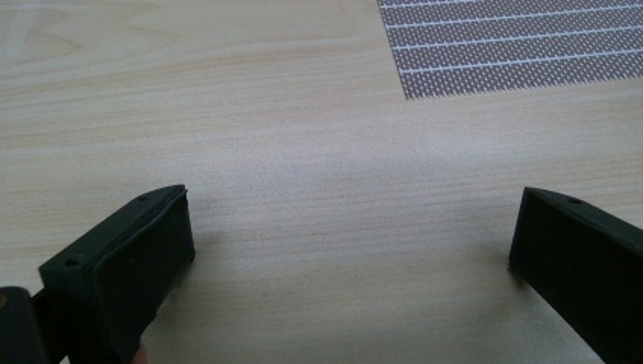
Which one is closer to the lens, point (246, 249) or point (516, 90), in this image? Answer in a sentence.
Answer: I'd say point (246, 249).
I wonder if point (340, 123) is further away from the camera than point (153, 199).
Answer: Yep.
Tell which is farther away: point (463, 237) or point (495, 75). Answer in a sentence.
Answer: Point (495, 75) is the farther one.
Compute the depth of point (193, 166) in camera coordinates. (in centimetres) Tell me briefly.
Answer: Estimated at 11.1 cm.
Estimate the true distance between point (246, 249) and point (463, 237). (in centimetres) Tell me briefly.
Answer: Best guess: 6.5 cm.
